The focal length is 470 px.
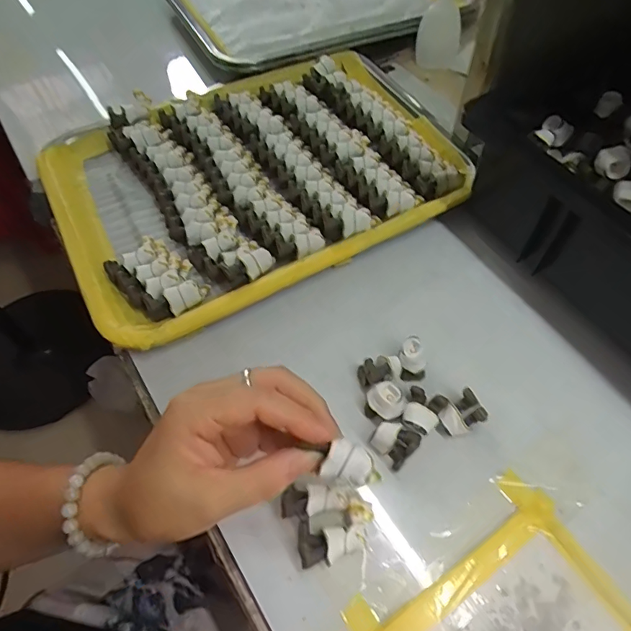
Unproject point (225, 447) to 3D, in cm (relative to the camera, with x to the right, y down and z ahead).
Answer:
(-4.9, 7.2, 25.7)

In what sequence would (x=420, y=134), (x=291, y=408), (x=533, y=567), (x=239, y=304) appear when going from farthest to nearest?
(x=420, y=134) → (x=239, y=304) → (x=533, y=567) → (x=291, y=408)

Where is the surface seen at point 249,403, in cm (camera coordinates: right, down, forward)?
(-3.1, 4.1, 21.9)

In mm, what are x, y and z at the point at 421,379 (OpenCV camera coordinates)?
(75, 45, 331)

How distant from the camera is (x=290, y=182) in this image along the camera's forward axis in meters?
0.406

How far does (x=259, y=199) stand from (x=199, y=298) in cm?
10.2

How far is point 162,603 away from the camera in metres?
0.402

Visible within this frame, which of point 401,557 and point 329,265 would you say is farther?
point 329,265

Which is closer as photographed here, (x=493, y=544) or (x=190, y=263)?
(x=493, y=544)

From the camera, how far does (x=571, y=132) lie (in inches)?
14.29

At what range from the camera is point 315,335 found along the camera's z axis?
14.63 inches

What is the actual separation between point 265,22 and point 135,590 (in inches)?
24.24

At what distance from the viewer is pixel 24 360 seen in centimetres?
141.0

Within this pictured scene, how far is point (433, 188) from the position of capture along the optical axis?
1.336 ft

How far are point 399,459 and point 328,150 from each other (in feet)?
0.918

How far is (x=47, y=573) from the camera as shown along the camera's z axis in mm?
479

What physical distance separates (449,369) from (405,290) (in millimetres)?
73

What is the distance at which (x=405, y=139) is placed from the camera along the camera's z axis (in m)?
0.433

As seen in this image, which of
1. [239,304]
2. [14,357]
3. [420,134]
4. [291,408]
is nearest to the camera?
[291,408]

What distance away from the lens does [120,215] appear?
42.0cm

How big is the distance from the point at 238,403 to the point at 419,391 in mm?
142

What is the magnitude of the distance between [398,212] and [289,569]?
27.7cm

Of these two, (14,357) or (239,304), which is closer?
(239,304)
